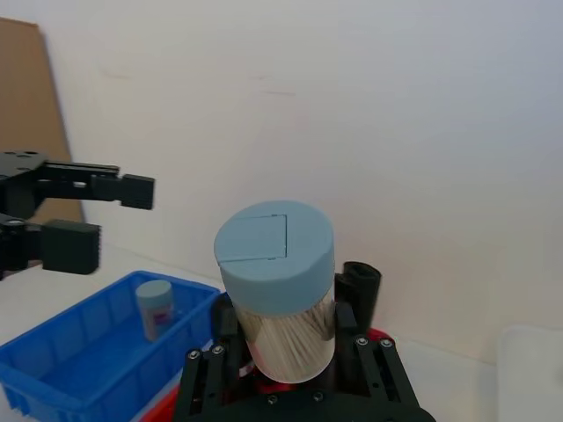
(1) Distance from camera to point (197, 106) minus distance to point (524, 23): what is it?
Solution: Around 0.243 metres deeper.
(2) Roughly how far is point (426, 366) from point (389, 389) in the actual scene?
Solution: That's roughly 0.394 metres.
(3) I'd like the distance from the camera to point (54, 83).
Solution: Point (54, 83) sits about 0.763 metres away.
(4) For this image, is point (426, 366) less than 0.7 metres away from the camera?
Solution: yes
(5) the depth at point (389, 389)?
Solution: Around 0.125 metres.
